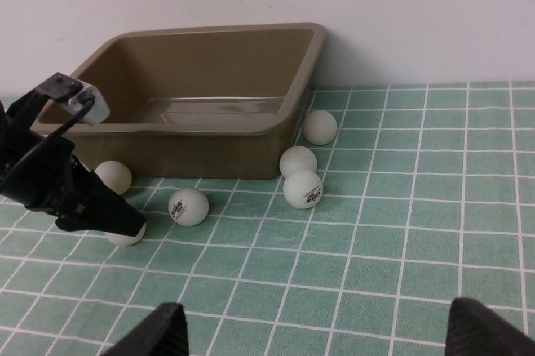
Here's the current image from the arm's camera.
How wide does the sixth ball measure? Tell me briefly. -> 1.6 inches wide.
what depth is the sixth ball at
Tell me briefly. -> Looks like 22.7 inches.
